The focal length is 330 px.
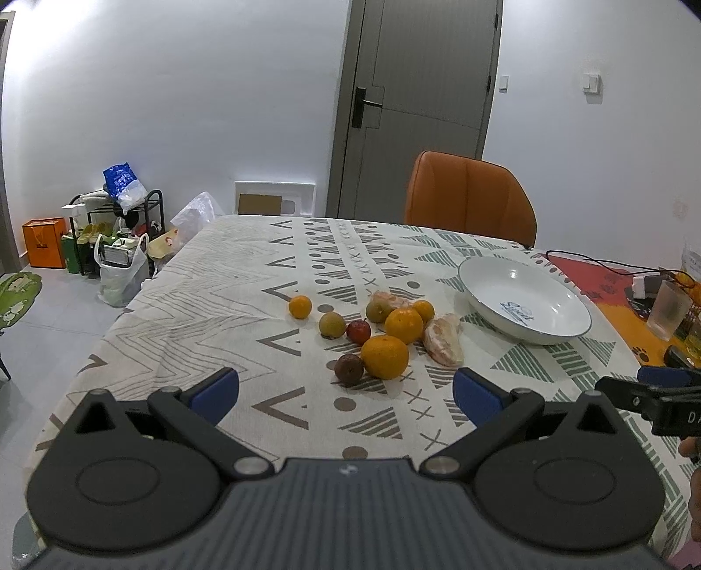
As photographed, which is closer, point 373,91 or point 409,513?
point 409,513

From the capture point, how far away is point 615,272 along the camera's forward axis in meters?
0.684

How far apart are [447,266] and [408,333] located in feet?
0.763

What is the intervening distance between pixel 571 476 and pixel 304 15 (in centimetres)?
196.9

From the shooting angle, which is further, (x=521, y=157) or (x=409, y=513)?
(x=521, y=157)

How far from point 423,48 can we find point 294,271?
67.96 inches

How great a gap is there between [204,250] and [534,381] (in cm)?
47.8

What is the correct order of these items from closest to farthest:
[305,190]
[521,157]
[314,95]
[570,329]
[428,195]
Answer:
[570,329] < [428,195] < [521,157] < [314,95] < [305,190]

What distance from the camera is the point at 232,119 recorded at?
5.015 feet

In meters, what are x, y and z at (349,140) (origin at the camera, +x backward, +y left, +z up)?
(-1.660, -0.010, 0.838)

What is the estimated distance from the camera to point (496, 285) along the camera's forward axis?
46.2cm

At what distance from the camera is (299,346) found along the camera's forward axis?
31.4 centimetres

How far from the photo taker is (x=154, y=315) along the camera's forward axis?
0.314m

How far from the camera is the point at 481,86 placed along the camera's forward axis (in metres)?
1.532

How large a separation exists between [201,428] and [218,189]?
1.891 meters

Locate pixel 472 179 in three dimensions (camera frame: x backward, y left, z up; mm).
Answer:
(-930, -391, 358)

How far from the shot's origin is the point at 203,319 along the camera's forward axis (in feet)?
1.070

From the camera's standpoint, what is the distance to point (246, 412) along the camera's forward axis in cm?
23.2

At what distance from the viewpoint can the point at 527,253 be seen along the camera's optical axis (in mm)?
632

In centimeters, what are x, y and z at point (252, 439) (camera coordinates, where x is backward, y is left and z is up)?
(-21.3, 6.9, -10.7)

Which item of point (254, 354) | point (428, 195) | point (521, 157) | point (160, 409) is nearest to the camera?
point (160, 409)

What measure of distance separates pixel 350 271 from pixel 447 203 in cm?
58.6

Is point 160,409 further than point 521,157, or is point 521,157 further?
point 521,157
